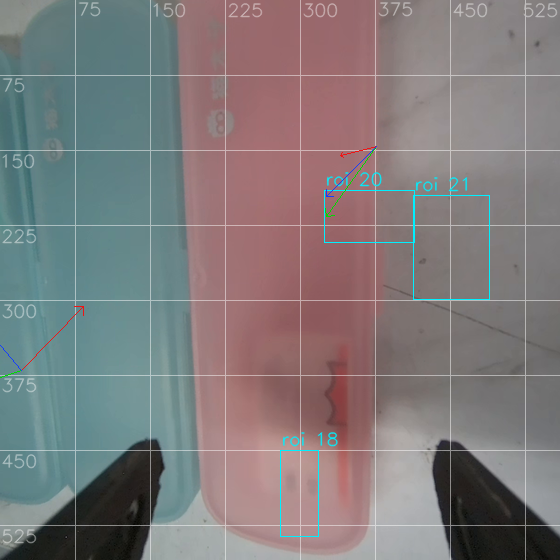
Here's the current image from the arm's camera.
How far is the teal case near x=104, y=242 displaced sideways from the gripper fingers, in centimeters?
About 9.1 centimetres to the left, I think.
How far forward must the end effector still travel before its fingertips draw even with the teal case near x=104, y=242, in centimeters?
Around 7.2 centimetres to go.
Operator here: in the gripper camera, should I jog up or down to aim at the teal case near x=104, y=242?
Up, in its own frame.
